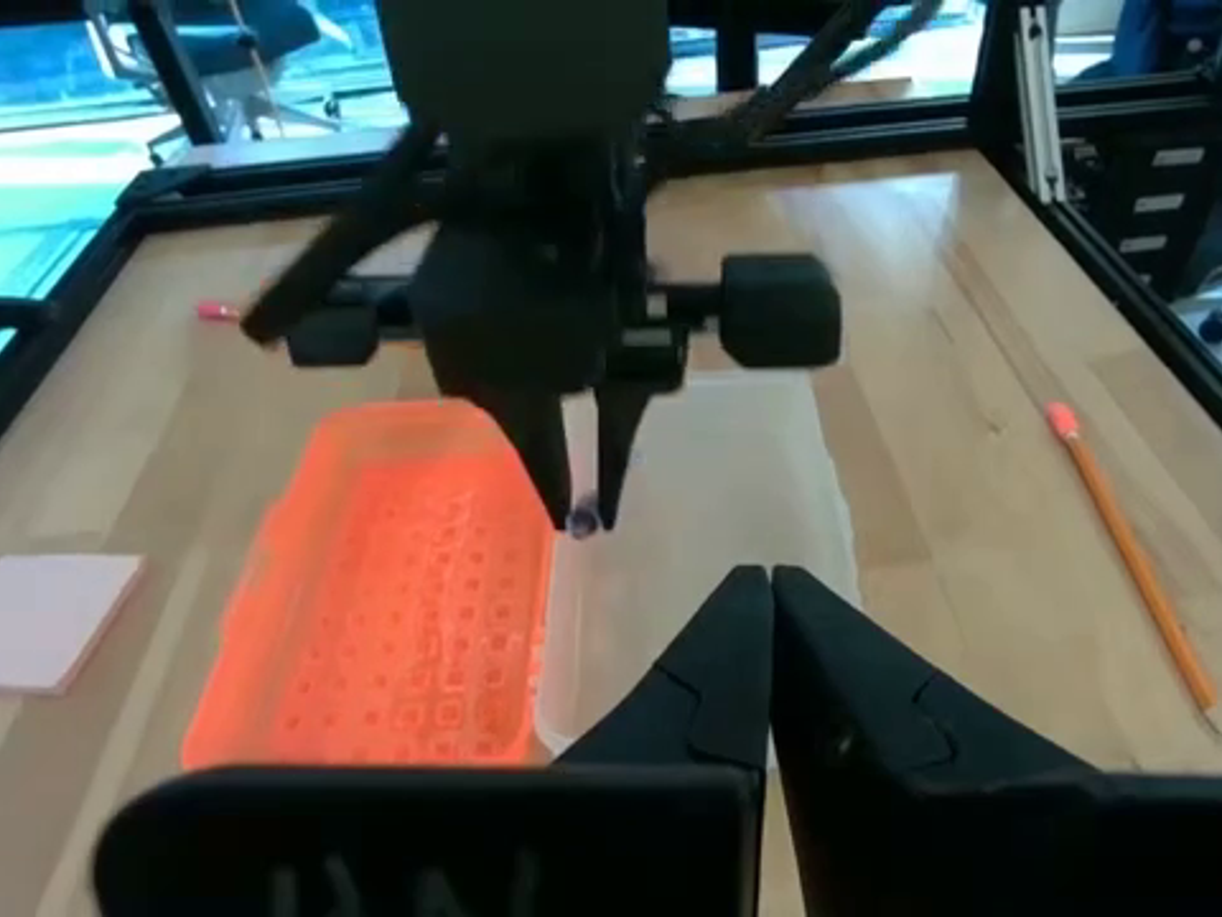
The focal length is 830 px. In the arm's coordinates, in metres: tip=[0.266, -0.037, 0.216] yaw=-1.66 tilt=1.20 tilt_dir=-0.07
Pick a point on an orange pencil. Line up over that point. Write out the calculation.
Orange pencil: at (1062, 421)
Where the gripper would land: below the image
Error right in the image ≈ 0.189 m
Error up in the image ≈ 0.297 m
Image right, in the arm's axes = (cos(yaw), sin(yaw)) = (cos(-1.66), sin(-1.66)) = (-0.089, -0.996)
Image up, in the arm's axes = (-sin(yaw), cos(yaw)) = (0.996, -0.089)
Move = error right × image right + error up × image up = 0.189 × (-0.089, -0.996) + 0.297 × (0.996, -0.089) = (0.279, -0.215) m
Target = tip + move = (0.266, -0.037) + (0.279, -0.215) = (0.545, -0.252) m
Length of the move = √(0.279² + (-0.215)²) = 0.352 m
Lined up before the move (within 0.02 m)? 0.352 ≥ 0.02, so no
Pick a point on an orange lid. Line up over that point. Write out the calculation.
Orange lid: at (385, 620)
Where the gripper would land: below the image
Error right in the image ≈ -0.164 m
Error up in the image ≈ 0.173 m
Image right, in the arm's axes = (cos(yaw), sin(yaw)) = (cos(-1.66), sin(-1.66)) = (-0.089, -0.996)
Image up, in the arm's axes = (-sin(yaw), cos(yaw)) = (0.996, -0.089)
Move = error right × image right + error up × image up = -0.164 × (-0.089, -0.996) + 0.173 × (0.996, -0.089) = (0.187, 0.148) m
Target = tip + move = (0.266, -0.037) + (0.187, 0.148) = (0.453, 0.111) m
Length of the move = √(0.187² + 0.148²) = 0.238 m
Lined up before the move (within 0.02 m)? 0.238 ≥ 0.02, so no
